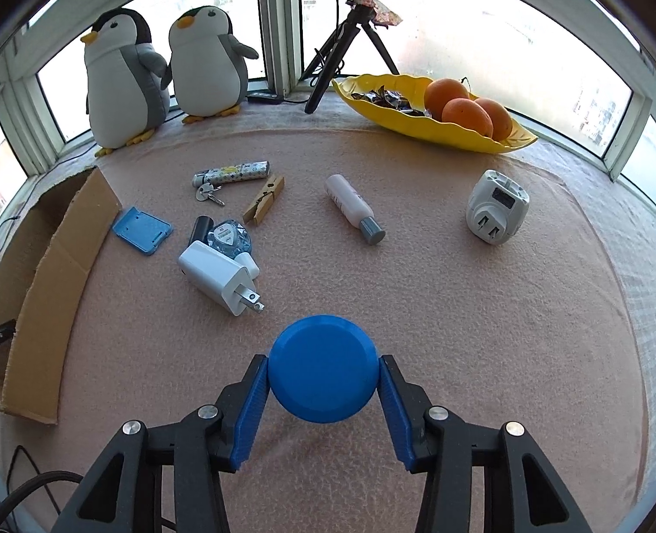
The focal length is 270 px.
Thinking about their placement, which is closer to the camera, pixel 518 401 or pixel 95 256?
pixel 518 401

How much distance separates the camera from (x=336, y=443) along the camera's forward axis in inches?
4.93

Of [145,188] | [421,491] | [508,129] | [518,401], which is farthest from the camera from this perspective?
[508,129]

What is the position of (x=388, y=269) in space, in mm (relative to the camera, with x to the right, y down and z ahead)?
(44, 2, 193)

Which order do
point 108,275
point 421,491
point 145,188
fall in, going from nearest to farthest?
1. point 421,491
2. point 108,275
3. point 145,188

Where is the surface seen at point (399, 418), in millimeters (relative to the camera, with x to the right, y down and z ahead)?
(24, 49, 76)

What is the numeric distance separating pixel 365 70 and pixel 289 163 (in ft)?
1.053

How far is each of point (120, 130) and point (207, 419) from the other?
0.514 m

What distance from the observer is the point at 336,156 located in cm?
27.9

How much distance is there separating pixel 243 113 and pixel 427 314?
1.306 feet

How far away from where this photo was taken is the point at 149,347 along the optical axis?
15.5cm

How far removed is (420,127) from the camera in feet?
0.842

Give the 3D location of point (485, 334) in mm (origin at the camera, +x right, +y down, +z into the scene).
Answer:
(113, 46, 163)

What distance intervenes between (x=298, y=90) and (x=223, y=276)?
1.396 feet

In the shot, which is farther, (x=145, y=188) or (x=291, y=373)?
(x=145, y=188)

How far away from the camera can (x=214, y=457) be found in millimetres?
56

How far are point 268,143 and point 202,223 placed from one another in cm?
15.2

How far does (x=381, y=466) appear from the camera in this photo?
0.383 feet

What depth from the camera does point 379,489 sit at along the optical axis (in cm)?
10.8

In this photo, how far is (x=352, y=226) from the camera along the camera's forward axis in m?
0.217

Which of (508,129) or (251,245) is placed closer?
(251,245)

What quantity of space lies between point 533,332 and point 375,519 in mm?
176

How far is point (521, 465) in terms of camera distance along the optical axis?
0.043 meters
